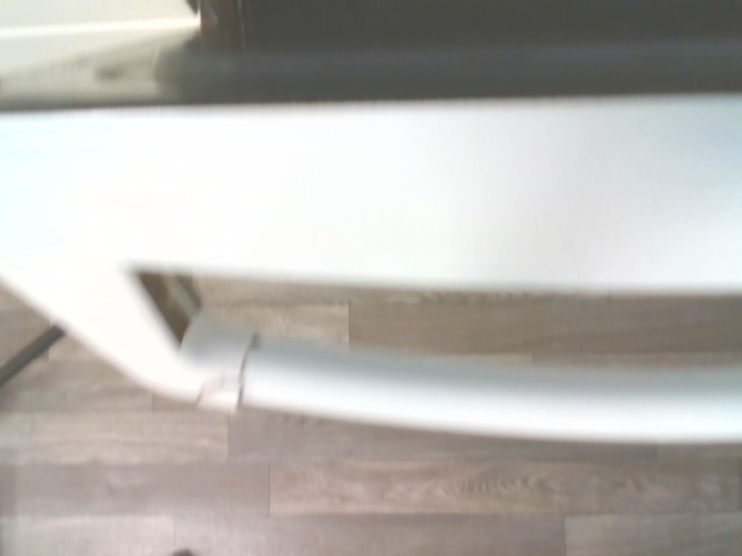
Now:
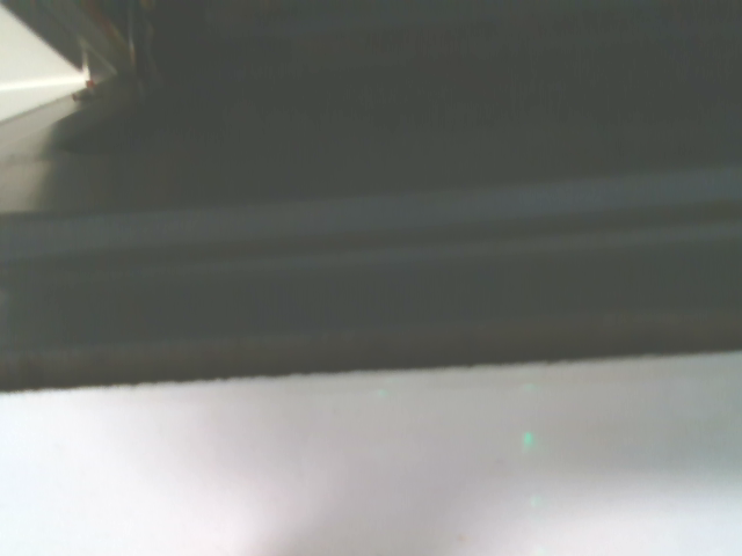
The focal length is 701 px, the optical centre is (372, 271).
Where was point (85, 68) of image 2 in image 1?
[198, 13]
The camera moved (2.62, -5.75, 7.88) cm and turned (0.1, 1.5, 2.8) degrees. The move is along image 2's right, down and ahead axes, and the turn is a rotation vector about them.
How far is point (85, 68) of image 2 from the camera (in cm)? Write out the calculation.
Match in image 1: (198, 13)
Lens distortion: small
Without the rotation = (198, 13) rotated by (-0.1, -1.5, -2.8) degrees = (166, 22)
Shift in x = 166 - 85 = 81 px
Pixels from centre = 166 - 372 = -206 px
Depth = (focal length * move right - pixels from centre * move ahead) / shift = (701 * 2.62 - (-206) * 7.88) / 81 = (1836.62 - (-1623.28)) / 81 = 3459.9 / 81 = 42.7 cm
